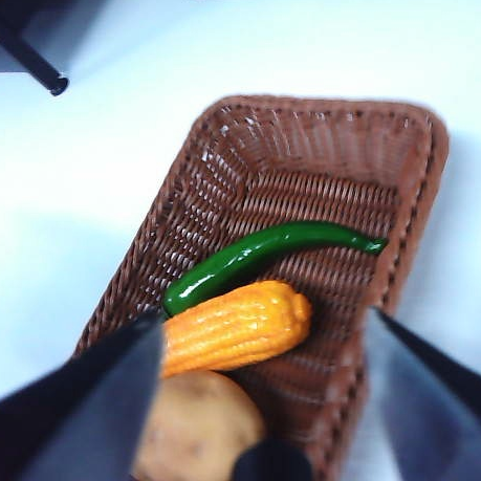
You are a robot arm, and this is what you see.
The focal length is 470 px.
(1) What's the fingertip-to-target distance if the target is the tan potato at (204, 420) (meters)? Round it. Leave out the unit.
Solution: 0.05
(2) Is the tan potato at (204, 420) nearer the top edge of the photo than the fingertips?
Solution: no
